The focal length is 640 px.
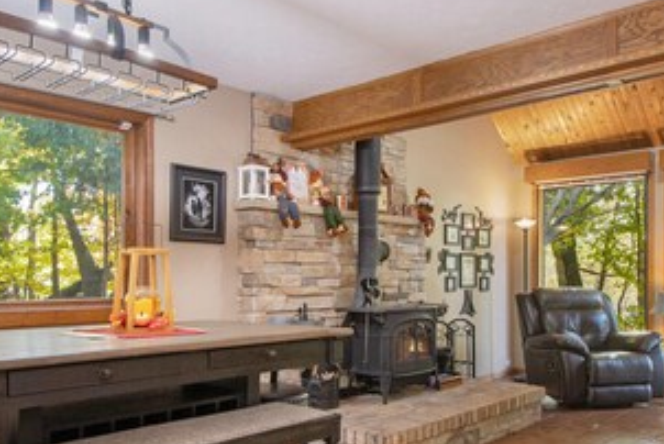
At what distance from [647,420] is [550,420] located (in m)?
0.75

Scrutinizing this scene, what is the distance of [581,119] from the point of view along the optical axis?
6550 millimetres

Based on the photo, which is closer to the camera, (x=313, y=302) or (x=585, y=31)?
(x=585, y=31)

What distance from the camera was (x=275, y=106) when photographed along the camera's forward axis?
4.62 meters

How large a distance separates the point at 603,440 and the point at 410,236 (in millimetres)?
2253

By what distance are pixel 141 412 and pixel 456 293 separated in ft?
14.3

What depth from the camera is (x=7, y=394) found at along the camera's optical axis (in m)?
1.81

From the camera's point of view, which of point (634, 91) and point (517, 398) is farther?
point (634, 91)

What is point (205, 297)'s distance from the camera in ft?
13.8

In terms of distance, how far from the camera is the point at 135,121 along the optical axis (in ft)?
12.9

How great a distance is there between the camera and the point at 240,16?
3.28 meters

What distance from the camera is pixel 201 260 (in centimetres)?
419

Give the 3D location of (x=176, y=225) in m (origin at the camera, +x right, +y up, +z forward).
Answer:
(-0.95, -0.03, 4.05)

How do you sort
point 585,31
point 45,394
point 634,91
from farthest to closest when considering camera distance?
point 634,91, point 585,31, point 45,394

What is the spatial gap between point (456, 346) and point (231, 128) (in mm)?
3238

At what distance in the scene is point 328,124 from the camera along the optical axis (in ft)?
14.4

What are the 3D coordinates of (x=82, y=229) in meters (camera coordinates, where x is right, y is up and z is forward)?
(-1.41, -0.06, 3.77)

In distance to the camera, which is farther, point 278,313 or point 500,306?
point 500,306

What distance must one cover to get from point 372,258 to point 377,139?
936 mm

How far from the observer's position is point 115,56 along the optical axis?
2206mm

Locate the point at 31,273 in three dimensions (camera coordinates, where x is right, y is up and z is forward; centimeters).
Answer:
(-160, -29, 355)

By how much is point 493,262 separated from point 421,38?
152 inches

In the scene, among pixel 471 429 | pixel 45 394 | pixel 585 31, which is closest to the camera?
pixel 45 394
